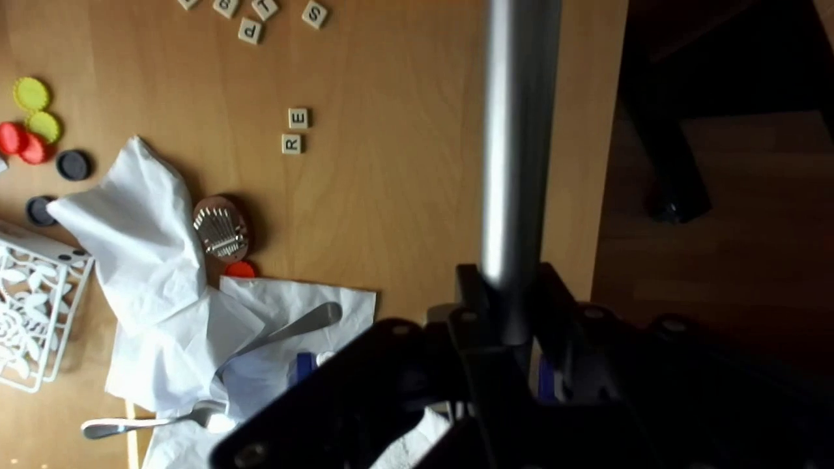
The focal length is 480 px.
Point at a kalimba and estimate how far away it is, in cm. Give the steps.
Location: (221, 227)
Edges: (209, 198), (235, 262)
Size in the image = sqrt((235 - 209)^2 + (262 - 198)^2) = 69 px
Physical size: about 6.9 cm
Depth = focal length * physical size / size in the image = 480 * 6.9 / 69 = 48.0 cm
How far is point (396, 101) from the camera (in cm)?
46.6
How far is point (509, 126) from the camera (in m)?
0.13
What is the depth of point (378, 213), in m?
0.49
